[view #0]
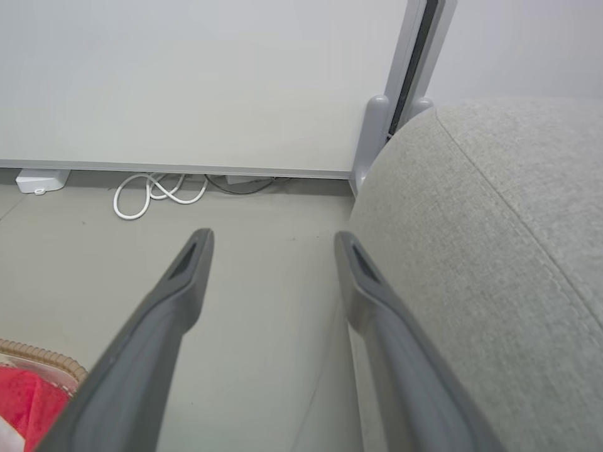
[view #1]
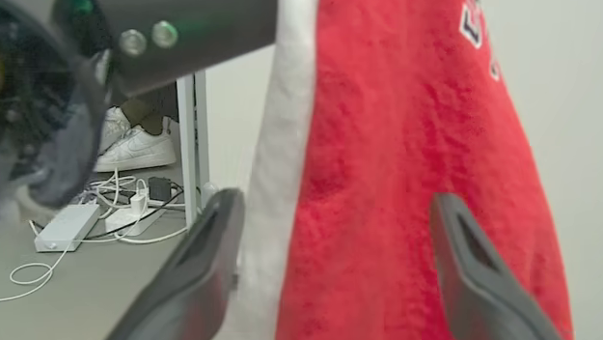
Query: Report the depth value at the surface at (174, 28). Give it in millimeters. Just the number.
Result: 88
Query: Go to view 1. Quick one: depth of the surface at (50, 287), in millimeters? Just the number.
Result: 1016
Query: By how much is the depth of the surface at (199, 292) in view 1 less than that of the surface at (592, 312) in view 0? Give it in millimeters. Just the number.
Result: 43
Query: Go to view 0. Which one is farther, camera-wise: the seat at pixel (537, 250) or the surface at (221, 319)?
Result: surface at (221, 319)
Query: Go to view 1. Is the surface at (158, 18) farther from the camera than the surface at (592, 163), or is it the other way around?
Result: surface at (592, 163)
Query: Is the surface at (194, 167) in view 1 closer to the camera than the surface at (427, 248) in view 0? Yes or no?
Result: no
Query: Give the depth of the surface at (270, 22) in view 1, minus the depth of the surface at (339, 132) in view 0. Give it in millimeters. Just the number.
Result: -500
